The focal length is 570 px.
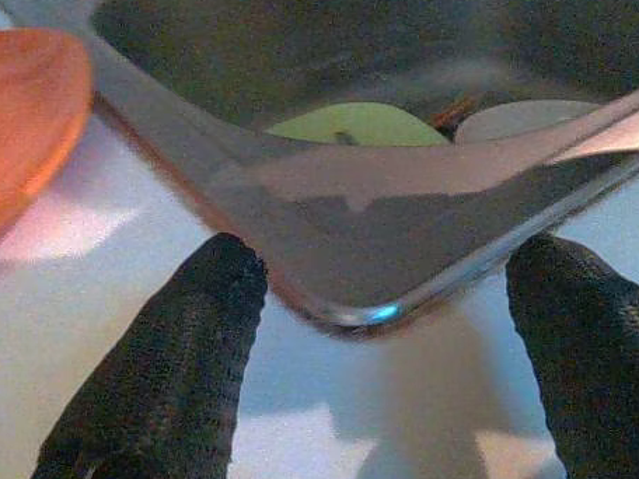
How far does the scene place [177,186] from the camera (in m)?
0.19

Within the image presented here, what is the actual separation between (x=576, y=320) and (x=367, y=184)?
0.359ft

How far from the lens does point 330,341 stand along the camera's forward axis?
5.12 inches

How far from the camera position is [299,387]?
0.403 feet

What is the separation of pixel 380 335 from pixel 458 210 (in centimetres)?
5.0

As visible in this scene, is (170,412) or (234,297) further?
(234,297)

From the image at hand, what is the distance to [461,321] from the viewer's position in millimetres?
129

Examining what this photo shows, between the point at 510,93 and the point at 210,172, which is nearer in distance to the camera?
the point at 210,172

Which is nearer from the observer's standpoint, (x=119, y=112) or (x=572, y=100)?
(x=119, y=112)

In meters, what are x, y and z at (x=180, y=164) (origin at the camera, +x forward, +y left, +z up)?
(0.202, 0.049, 0.027)

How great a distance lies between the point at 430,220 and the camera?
0.16 metres

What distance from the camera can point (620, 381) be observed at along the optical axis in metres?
0.07

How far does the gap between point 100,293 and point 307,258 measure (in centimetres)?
5.9

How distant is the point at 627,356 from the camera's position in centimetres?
6.7

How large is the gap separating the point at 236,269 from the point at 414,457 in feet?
0.17

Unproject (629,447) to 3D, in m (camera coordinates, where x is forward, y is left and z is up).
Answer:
(0.065, -0.036, -0.024)

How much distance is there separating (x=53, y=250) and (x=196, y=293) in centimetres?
11.2

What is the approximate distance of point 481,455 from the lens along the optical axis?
106 mm

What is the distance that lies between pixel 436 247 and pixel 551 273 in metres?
0.06

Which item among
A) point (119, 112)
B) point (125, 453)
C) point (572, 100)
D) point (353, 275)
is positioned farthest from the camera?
point (572, 100)

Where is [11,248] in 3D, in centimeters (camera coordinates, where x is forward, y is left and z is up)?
(17.4, 9.3, -0.3)

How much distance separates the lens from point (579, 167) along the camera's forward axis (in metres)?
0.17

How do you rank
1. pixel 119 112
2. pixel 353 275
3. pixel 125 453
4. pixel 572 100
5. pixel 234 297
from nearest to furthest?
pixel 125 453, pixel 234 297, pixel 353 275, pixel 119 112, pixel 572 100
